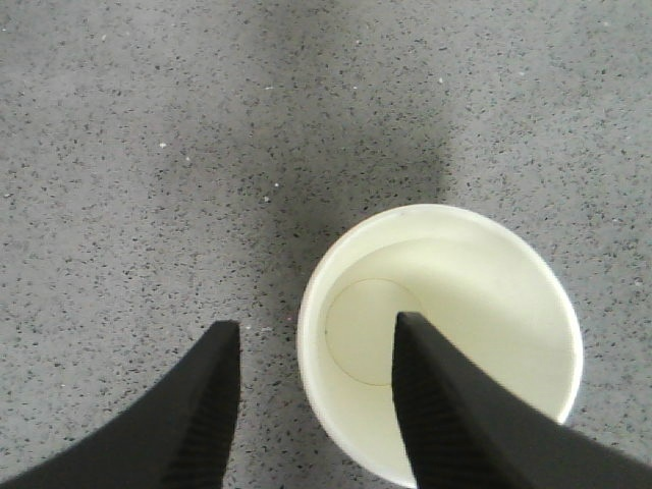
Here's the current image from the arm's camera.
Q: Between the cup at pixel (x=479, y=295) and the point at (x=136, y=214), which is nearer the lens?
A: The cup at pixel (x=479, y=295) is nearer the lens.
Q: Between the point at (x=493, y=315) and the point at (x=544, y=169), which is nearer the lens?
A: The point at (x=493, y=315) is nearer the lens.
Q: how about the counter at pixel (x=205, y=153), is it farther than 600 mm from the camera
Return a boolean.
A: False
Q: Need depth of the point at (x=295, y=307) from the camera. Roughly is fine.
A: The depth is 278 mm.
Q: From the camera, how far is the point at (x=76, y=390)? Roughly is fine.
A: Somewhere near 270 mm.
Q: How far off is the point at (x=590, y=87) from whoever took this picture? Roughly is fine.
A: The camera is 311 mm from the point at (x=590, y=87).
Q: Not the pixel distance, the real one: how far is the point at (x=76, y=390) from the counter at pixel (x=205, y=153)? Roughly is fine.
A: Around 147 mm.
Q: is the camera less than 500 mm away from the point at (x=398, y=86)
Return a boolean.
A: True
